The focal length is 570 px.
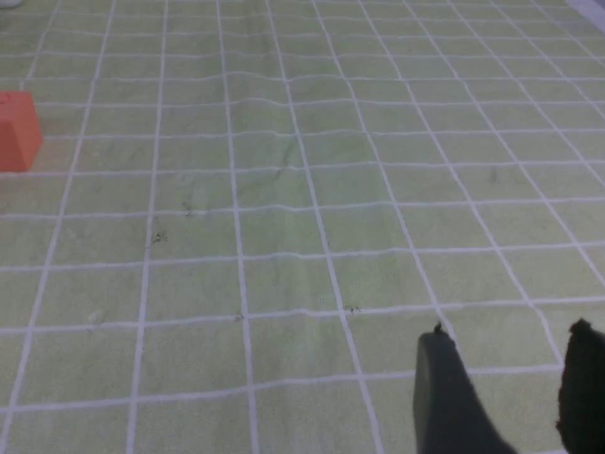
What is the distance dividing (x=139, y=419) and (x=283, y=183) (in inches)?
6.90

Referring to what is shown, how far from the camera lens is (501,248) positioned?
0.333 m

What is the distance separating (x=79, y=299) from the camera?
0.281m

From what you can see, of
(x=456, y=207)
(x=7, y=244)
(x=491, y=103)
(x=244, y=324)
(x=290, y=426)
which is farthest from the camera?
(x=491, y=103)

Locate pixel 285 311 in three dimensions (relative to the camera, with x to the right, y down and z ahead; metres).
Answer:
(-0.008, 0.042, 0.281)

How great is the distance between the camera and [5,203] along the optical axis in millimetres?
335

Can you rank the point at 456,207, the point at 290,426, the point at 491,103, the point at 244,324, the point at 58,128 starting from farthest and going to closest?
the point at 491,103 → the point at 58,128 → the point at 456,207 → the point at 244,324 → the point at 290,426

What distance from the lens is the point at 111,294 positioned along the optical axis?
28.5 cm

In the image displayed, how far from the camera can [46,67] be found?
46.9 cm

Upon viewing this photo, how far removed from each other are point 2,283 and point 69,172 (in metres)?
0.096

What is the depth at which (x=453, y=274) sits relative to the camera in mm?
312

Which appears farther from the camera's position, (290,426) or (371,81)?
(371,81)

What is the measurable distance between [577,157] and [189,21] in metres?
0.366

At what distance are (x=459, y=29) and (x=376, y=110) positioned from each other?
0.197m

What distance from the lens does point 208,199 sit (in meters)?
0.345

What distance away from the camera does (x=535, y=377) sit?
26.4 cm

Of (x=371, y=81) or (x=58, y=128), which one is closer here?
(x=58, y=128)

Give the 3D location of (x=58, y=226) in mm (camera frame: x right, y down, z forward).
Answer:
(-138, 0, 323)

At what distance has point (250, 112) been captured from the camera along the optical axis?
0.426m

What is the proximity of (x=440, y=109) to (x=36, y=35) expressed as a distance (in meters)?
0.361

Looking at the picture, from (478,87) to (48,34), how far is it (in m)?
0.384

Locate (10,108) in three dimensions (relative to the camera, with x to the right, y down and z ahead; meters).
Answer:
(-0.177, -0.072, 0.346)
